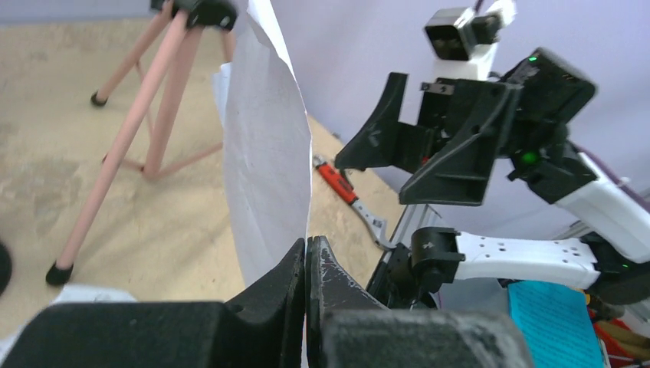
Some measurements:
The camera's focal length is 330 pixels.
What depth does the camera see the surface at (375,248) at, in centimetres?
65 centimetres
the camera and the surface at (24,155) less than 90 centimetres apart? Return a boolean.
True
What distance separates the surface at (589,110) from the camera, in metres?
0.60 metres
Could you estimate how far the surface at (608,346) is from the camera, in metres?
2.16 metres
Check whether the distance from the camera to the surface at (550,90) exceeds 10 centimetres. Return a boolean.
True
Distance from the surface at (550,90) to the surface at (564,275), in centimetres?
31 centimetres
